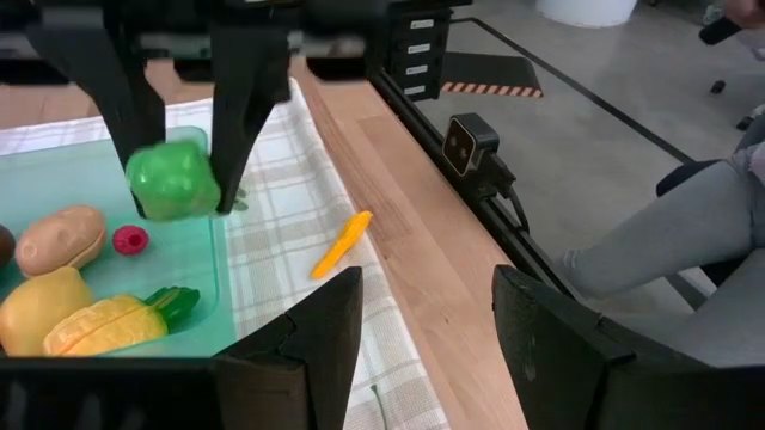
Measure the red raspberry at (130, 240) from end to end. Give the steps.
Physical size ≈ 2.2 cm
Edge pixels: (130, 225), (130, 255)
Apparent size = 255 − 225 = 30 px
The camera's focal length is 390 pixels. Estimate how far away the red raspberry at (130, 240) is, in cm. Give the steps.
Depth = focal length × physical size ÷ apparent size = 390 × 2.2 ÷ 30 = 28.6 cm
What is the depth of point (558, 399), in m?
0.067
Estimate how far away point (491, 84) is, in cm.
228.0
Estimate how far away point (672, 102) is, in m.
2.275
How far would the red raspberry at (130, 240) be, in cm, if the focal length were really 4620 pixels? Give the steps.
Depth = focal length × physical size ÷ apparent size = 4620 × 2.2 ÷ 30 = 338.8 cm
